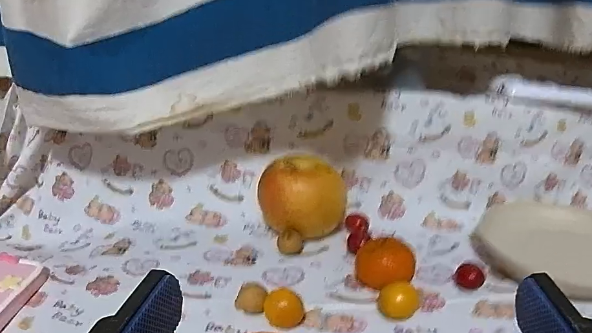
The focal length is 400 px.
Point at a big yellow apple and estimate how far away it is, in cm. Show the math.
Position in the image: (302, 196)
Opposite edges: (281, 157), (323, 237)
Apparent size = √((323 − 281)² + (237 − 157)²) = 90 px
Physical size ≈ 8.8 cm
Distance from the camera = focal length × physical size / apparent size = 400 × 8.8 / 90 = 39.1 cm
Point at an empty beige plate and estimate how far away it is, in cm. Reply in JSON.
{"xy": [567, 251], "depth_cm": 36.0}
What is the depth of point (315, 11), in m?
0.332
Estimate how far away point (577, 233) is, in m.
0.398
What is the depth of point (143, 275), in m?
0.302
